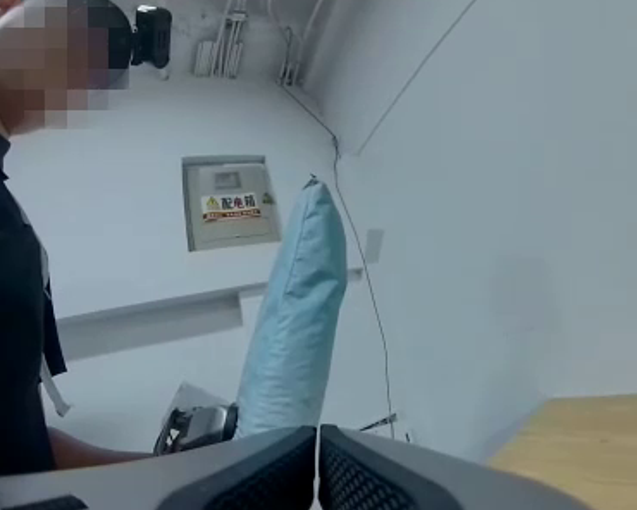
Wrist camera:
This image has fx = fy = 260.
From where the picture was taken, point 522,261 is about 723 mm away.
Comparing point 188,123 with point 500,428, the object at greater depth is point 188,123.
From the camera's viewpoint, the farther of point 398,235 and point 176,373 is point 398,235.
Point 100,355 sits 873 mm from the camera.
